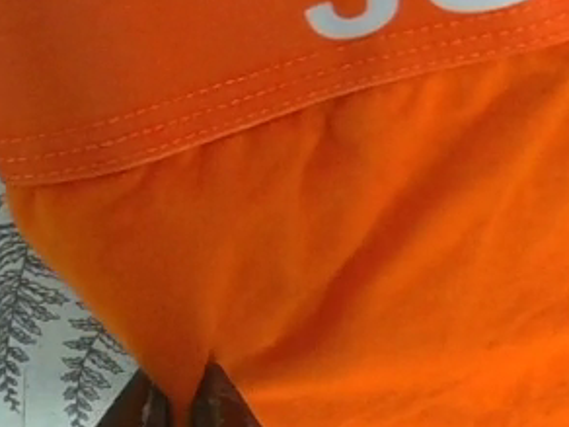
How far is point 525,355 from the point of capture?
0.493ft

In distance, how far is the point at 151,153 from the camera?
0.410 feet

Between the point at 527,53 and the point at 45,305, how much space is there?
8.6 centimetres

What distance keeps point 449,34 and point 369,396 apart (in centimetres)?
6.2

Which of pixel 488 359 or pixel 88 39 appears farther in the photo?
pixel 488 359

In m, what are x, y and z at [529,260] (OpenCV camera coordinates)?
(0.040, 0.008, 0.144)

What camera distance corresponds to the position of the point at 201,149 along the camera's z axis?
0.420ft

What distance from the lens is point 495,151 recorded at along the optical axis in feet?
0.448

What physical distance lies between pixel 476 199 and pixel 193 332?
49 mm

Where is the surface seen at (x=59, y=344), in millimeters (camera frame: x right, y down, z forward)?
(-39, 23, 142)

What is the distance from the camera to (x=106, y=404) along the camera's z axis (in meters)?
0.148

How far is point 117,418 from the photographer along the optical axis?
112mm

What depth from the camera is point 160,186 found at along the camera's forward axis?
0.420 ft

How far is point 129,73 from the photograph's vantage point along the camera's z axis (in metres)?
0.121

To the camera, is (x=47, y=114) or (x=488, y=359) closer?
(x=47, y=114)

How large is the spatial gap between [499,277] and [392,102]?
36mm

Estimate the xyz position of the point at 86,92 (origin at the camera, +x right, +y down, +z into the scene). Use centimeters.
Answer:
(-2.9, -1.7, 12.0)

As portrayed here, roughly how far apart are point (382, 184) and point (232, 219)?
24 millimetres

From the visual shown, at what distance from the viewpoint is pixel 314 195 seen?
135 millimetres
